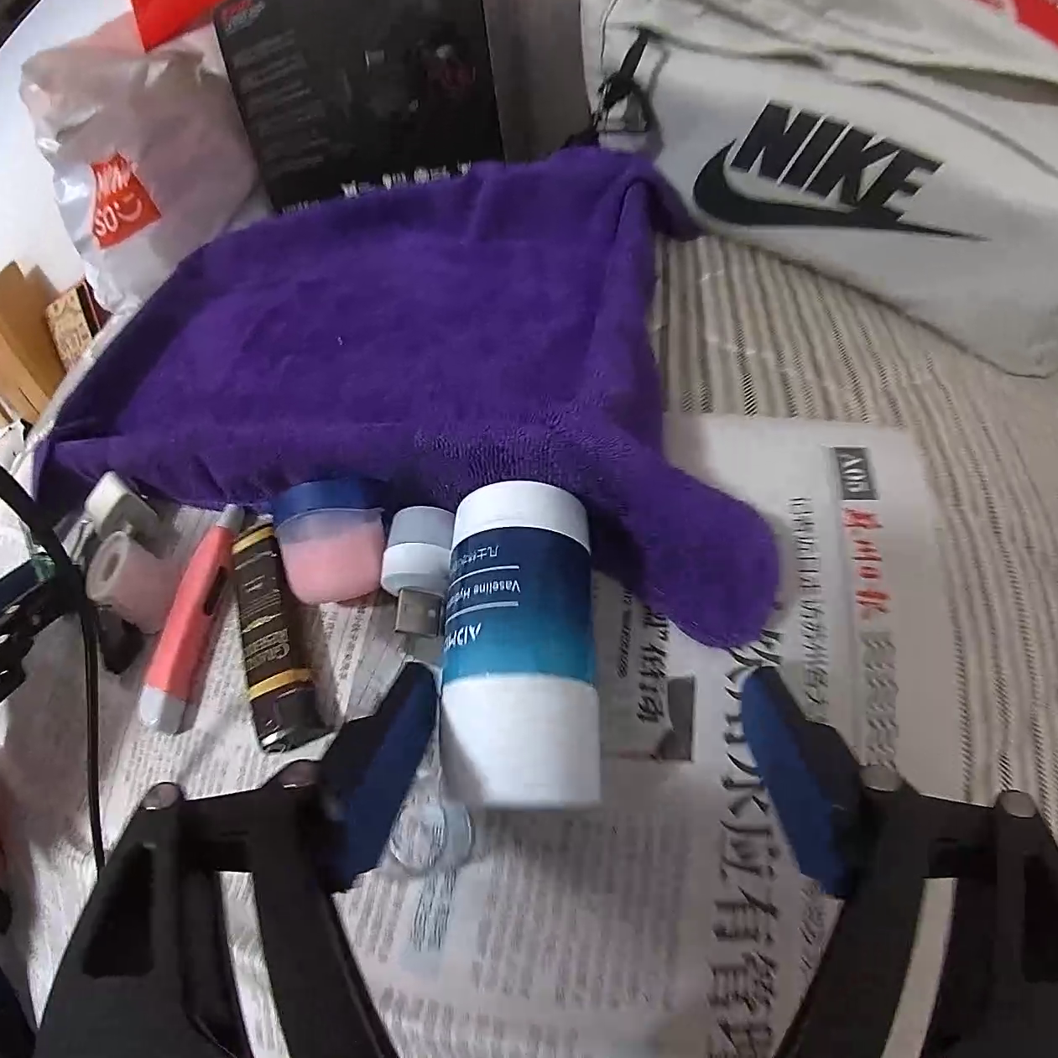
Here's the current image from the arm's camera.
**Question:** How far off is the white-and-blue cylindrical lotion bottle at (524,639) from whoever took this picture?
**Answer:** around 0.104m

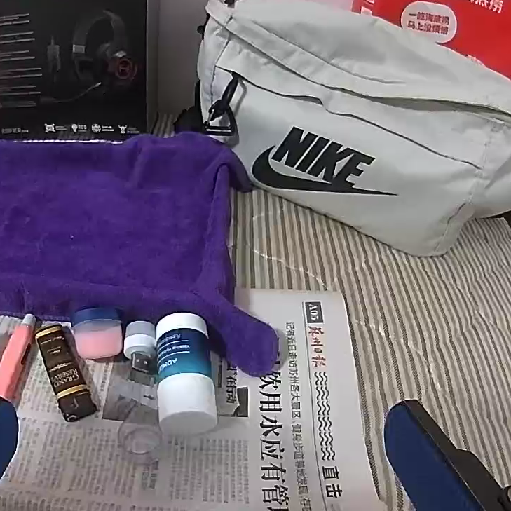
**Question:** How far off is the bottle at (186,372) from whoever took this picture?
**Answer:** around 0.259m

